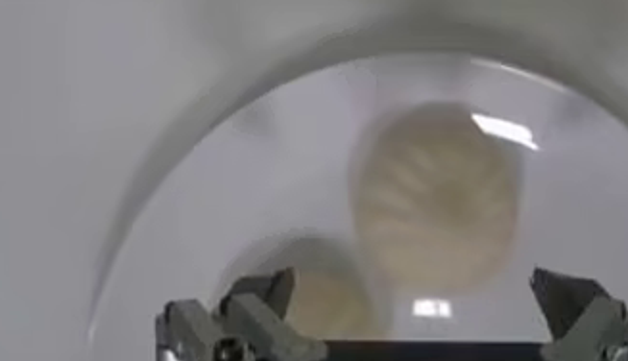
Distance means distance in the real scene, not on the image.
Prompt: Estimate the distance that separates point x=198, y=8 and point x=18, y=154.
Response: ~0.110 meters

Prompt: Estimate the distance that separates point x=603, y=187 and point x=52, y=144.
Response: ~0.270 meters

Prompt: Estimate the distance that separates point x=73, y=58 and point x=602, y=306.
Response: ~0.260 meters

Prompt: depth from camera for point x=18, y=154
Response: ~0.316 meters

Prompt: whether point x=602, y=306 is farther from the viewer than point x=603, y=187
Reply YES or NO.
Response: NO

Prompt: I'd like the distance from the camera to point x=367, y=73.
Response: ~0.283 meters

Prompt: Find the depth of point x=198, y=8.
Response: ~0.313 meters

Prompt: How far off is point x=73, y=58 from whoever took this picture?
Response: ~0.315 meters

